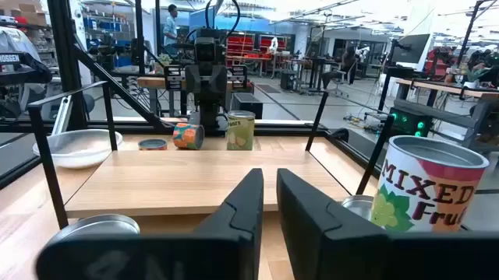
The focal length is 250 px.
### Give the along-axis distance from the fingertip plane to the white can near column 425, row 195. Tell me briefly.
6.1 cm forward.

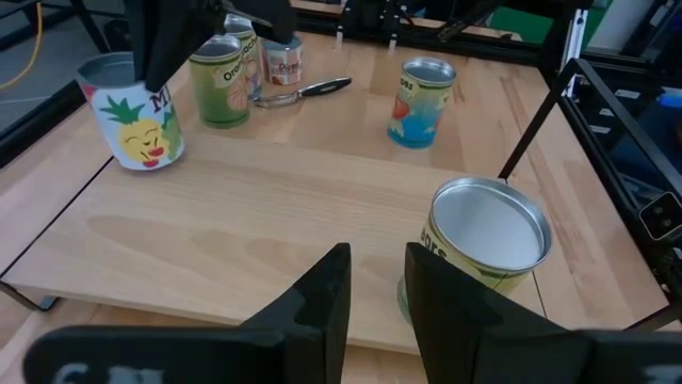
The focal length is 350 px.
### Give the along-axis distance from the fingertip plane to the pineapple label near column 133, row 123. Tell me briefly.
19.7 cm forward.

